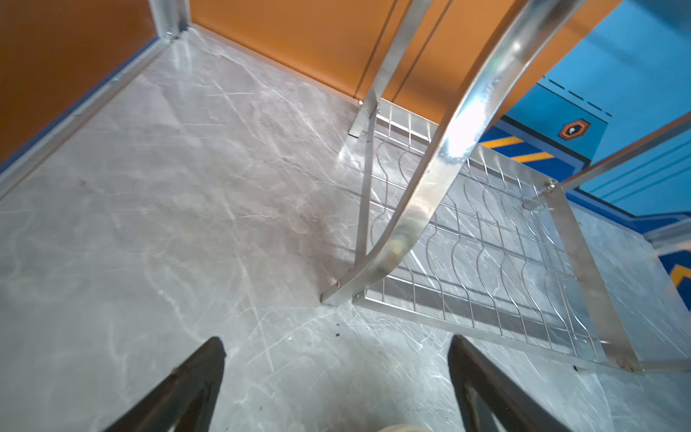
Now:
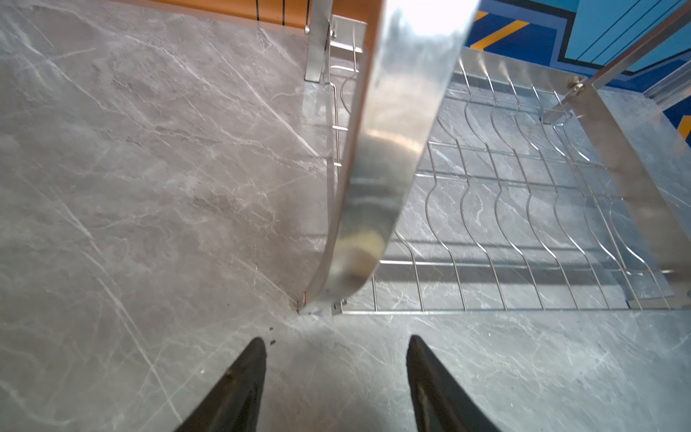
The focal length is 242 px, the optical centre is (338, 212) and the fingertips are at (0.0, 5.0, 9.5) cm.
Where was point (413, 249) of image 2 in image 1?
[414, 276]
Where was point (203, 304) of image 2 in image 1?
[296, 290]
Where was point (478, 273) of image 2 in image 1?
[458, 306]
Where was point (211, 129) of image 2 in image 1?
[317, 169]
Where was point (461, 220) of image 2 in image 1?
[451, 264]
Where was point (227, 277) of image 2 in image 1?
[314, 277]
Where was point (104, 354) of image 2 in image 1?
[232, 303]
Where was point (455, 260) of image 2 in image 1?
[443, 291]
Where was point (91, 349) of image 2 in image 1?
[225, 296]
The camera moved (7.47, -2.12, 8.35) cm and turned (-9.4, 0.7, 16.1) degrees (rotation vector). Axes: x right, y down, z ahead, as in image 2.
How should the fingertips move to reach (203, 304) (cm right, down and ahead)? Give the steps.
Match in image 1: (296, 290)
Lens distortion: small
With the camera's turn undone = (296, 290) rotated by (9.4, -0.7, -16.1) degrees = (312, 257)
Shift in x = 312 - 203 = 109 px
Pixels from centre = 312 - 338 = -26 px
Depth = (focal length · move right - pixels from centre · move ahead) / shift = (242 · 7.47 - (-26) · 8.35) / 109 = (1807.74 - (-217.1)) / 109 = 2024.84 / 109 = 18.6 cm
Right of the camera ≈ -10.3 cm
Down from the camera ≈ 6.6 cm
Offset = (right, down, depth) - fingertips = (-10.3, 6.6, 18.6) - (0.0, 5.0, 9.5) = (-10.3, 1.6, 9.1) cm
Between the fingers? no
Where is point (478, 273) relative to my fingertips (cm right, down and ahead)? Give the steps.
Match in image 1: (458, 306)
Lens distortion: small, but non-square pixels can throw off triangulation
Depth ≈ 25.2 cm
Right of the camera ≈ 14.6 cm
Down from the camera ≈ 6.0 cm
Offset = (right, down, depth) - fingertips = (14.6, 6.0, 25.2) - (0.0, 5.0, 9.5) = (14.6, 1.0, 15.7) cm
Between the fingers? no
